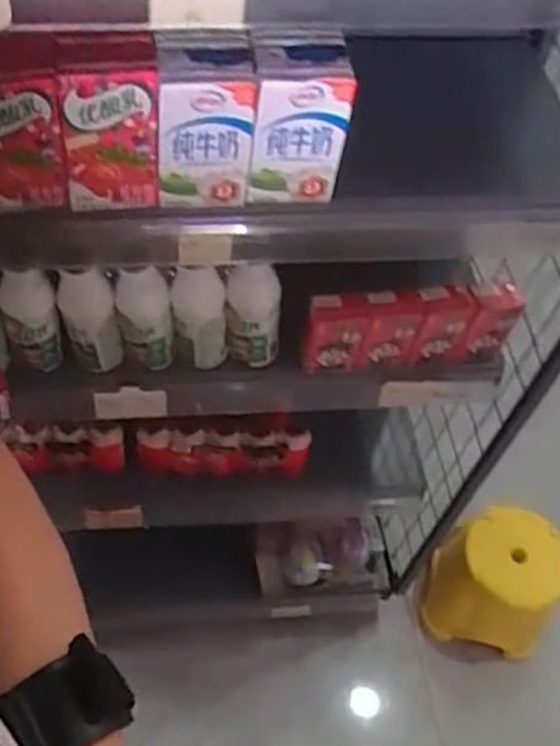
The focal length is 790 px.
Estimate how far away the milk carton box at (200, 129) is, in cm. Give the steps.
Endpoints: (205, 30), (209, 207)
True size: about 12.6 cm
Apparent size = sqrt((209 - 205)^2 + (207 - 30)^2) = 177 px
Depth = focal length * true size / apparent size = 790 * 12.6 / 177 = 56.2 cm
